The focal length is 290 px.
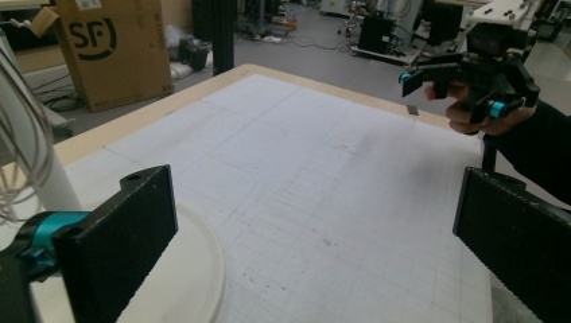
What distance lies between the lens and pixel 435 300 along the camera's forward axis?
0.902 ft

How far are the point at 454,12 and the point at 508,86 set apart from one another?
431.4cm

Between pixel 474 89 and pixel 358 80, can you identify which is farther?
pixel 358 80

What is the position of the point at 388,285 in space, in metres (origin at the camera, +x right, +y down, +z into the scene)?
(0.100, 0.121, 0.283)

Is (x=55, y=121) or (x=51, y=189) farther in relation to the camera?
(x=55, y=121)

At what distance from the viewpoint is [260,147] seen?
1.498ft

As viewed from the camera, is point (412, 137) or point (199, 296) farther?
point (412, 137)

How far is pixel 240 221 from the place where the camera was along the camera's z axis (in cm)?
33.1

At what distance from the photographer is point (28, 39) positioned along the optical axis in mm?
2121

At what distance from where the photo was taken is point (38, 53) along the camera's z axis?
2.20 meters

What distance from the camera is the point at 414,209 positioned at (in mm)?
377

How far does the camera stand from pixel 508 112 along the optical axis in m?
0.30

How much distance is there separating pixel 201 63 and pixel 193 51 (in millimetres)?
123

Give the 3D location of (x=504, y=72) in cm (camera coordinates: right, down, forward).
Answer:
(26.0, -10.7, 34.5)

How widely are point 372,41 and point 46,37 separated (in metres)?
3.04

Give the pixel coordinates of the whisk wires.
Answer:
[16,162]

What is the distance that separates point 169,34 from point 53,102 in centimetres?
109.2

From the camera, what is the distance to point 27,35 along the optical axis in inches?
82.91
